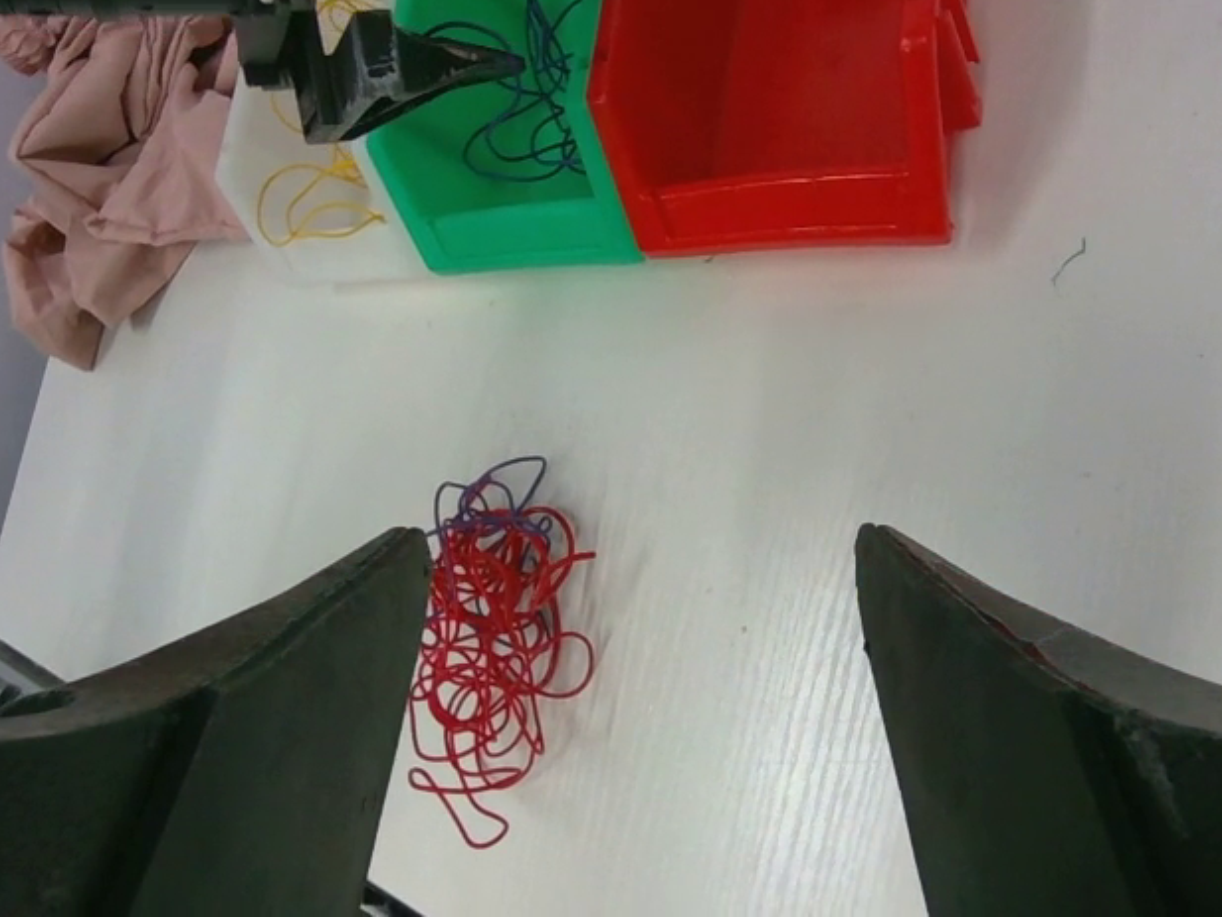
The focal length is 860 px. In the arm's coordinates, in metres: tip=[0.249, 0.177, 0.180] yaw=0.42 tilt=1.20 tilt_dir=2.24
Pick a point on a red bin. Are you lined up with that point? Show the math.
Red bin: at (781, 94)
Going straight down, the gripper lands at: (912, 597)
Gap right in the picture ≈ -0.038 m
Gap up in the picture ≈ 0.206 m
Picture right, in the arm's axes = (cos(yaw), sin(yaw)) = (cos(0.42), sin(0.42)) = (0.913, 0.408)
Picture up, in the arm's axes = (-sin(yaw), cos(yaw)) = (-0.408, 0.913)
Move = gap right × picture right + gap up × picture up = -0.038 × (0.913, 0.408) + 0.206 × (-0.408, 0.913) = (-0.119, 0.173) m
Target = tip + move = (0.249, 0.177) + (-0.119, 0.173) = (0.130, 0.350) m
Length of the move = √((-0.119)² + 0.173²) = 0.210 m
Lined up (within 0.02 m)? 0.210 ≥ 0.02, so no
